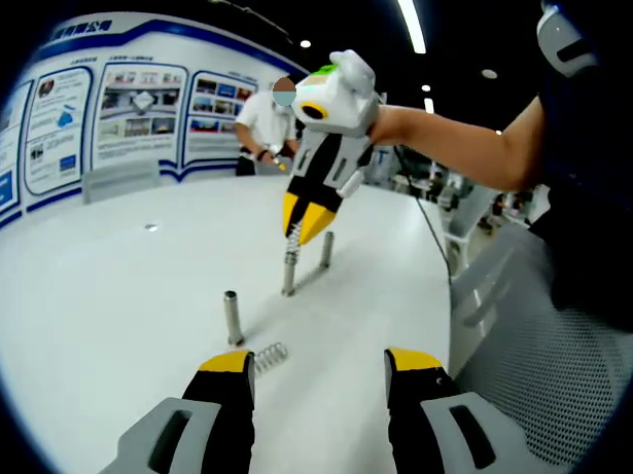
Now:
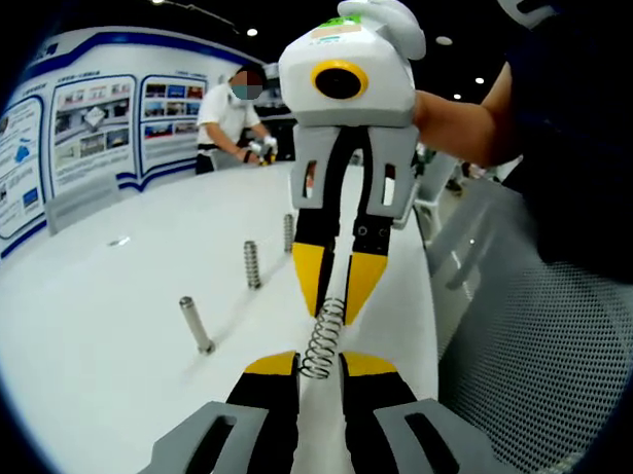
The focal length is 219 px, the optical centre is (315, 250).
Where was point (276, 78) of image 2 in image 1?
hidden
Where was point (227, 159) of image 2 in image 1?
[265, 166]
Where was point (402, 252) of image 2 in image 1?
[429, 284]
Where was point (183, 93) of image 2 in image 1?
[233, 93]
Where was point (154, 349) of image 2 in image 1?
[183, 333]
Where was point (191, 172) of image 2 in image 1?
[232, 172]
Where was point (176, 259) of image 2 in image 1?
[214, 254]
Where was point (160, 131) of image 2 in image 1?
[206, 126]
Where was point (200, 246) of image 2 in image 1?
[238, 246]
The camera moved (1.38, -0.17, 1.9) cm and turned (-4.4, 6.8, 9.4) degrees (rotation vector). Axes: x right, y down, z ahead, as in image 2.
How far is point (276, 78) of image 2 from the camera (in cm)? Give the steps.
Same point in image 1: hidden, so can't triangulate
Depth ≈ 193.8 cm
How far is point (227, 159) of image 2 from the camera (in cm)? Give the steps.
Same point in image 1: (265, 166)
Lens distortion: too large to triangulate
Depth ≈ 128.1 cm
